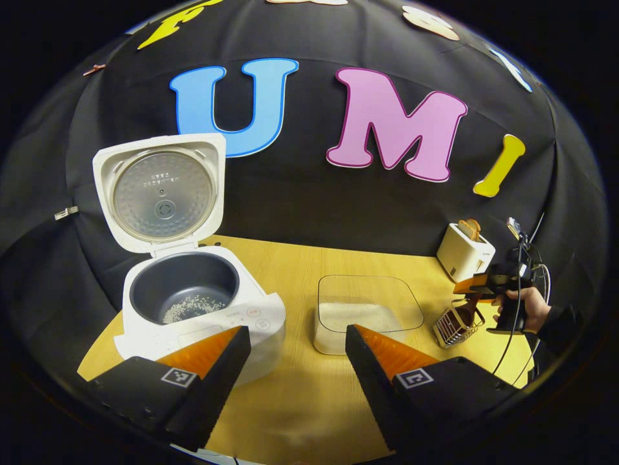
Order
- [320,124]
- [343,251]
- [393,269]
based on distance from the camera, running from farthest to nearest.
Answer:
1. [343,251]
2. [393,269]
3. [320,124]

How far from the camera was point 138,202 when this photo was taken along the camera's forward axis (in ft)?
0.890

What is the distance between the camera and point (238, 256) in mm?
627

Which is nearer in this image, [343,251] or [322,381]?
[322,381]

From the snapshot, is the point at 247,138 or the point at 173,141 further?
the point at 247,138

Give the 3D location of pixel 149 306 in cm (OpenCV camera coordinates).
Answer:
(-29.5, 15.4, 27.3)

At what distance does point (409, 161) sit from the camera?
1.507 ft

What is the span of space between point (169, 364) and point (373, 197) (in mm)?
575

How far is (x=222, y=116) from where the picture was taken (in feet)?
1.301

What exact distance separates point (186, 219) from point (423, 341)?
600mm

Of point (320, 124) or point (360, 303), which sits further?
point (360, 303)

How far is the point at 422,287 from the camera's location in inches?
21.22

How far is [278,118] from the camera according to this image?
406 mm

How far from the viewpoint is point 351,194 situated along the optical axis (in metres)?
0.547

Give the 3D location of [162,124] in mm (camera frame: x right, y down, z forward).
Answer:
(-400, -345, 389)

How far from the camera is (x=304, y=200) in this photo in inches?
22.42

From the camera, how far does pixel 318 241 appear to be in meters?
0.677

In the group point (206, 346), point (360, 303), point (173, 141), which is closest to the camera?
point (206, 346)

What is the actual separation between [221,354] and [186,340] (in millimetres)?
116

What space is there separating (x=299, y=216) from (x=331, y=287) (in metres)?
0.269

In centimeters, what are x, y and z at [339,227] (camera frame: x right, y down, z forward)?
(9.3, -1.7, 63.5)

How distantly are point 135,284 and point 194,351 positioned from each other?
0.289 meters

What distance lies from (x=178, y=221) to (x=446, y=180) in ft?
2.232
